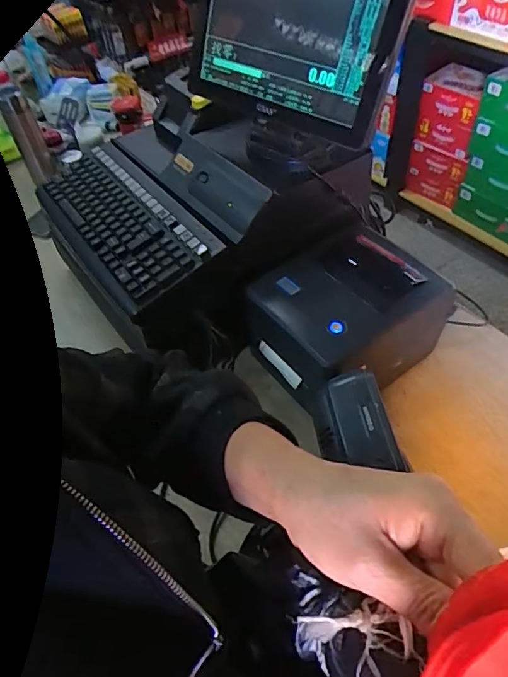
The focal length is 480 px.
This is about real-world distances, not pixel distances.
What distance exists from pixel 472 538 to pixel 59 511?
0.183 meters

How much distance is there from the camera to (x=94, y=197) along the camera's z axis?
0.768 metres

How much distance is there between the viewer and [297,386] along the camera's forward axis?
2.175ft

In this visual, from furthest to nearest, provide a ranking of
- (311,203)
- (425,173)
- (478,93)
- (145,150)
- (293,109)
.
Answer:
(425,173)
(478,93)
(145,150)
(311,203)
(293,109)

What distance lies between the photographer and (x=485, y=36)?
1.661 m

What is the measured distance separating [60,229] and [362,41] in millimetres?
522

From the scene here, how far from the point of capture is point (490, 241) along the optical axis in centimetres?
205.5

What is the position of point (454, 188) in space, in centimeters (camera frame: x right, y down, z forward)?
(86.2, -64.5, 208.0)

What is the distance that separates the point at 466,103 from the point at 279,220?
5.176 ft

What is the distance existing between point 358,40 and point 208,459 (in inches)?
19.16

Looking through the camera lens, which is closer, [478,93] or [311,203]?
[311,203]

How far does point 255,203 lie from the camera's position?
0.639 metres

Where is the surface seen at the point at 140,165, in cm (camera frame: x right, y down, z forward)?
(-19.1, -29.2, 81.6)

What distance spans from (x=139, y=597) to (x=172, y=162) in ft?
2.219

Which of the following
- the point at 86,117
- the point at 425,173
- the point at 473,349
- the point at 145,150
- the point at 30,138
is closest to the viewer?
the point at 473,349

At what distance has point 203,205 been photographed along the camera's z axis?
689mm

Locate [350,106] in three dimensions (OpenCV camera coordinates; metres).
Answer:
(0.114, -0.274, 0.570)

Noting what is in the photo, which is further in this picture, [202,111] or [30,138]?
[30,138]

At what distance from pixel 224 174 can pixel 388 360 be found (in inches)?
13.69

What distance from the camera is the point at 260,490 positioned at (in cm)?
27.6

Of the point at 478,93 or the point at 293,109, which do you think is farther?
the point at 478,93

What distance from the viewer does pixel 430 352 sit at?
0.754 m

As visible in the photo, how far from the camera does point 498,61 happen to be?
175.1cm
